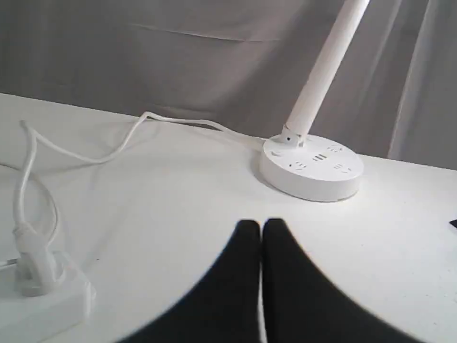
Q1. Before grasping, the arm should get the power strip at (14, 309) into the image centre. Should the camera yaw left or right?
A1. left

Q2. Which side of the photo is the plug at (33, 271) on, left or right?
A2. left

Q3. If the left and right halves of the photo were swapped, would the power strip at (14, 309) end up in the right half?
A3. yes

